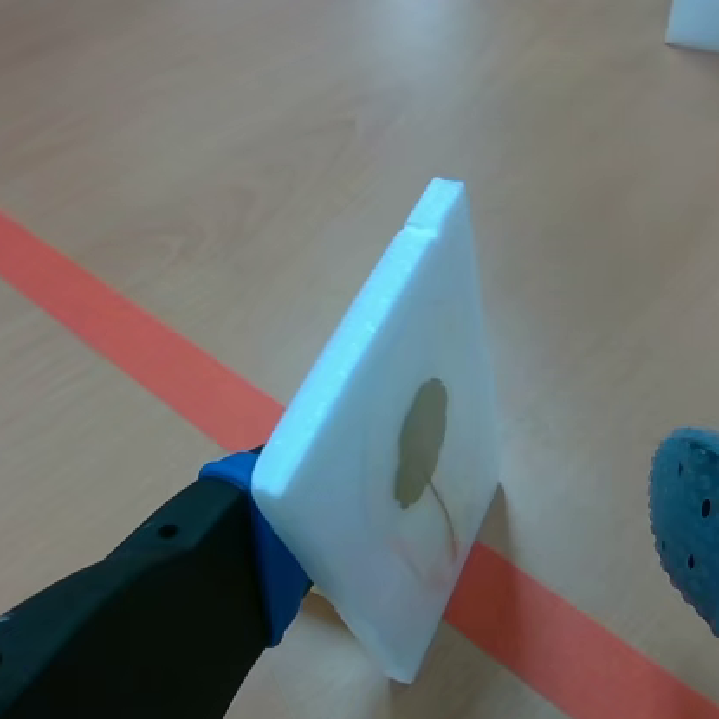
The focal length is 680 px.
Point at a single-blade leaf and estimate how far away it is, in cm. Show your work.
Location: (425, 423)
Endpoints: (404, 508), (436, 377)
Apparent size = sqrt((436 - 404)^2 + (508 - 377)^2) = 135 px
Actual size ≈ 2.3 cm
Depth = focal length * actual size / apparent size = 680 * 2.3 / 135 = 11.6 cm
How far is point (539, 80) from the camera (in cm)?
28.5
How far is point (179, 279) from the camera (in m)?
0.227
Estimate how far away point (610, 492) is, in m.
0.166
